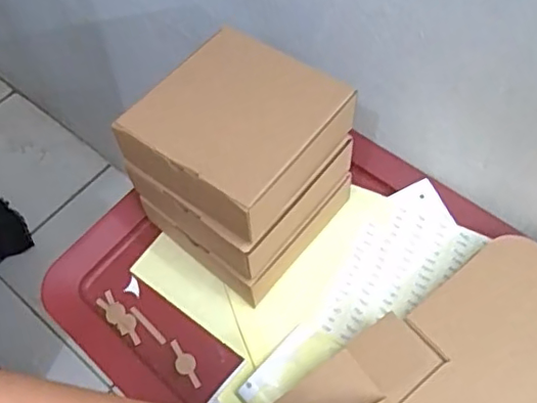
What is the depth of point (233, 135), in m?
0.504
